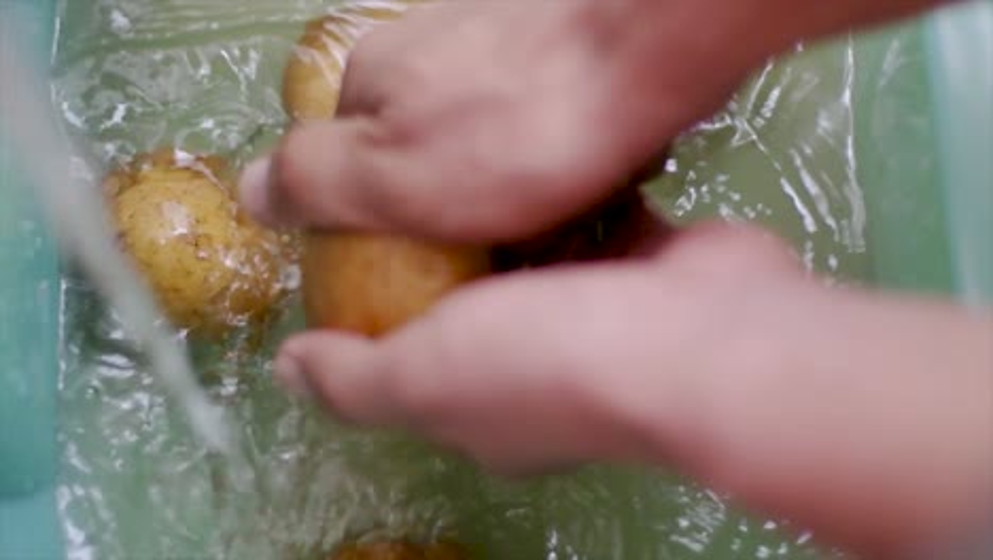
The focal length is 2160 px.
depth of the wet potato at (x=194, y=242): 66.8 centimeters.
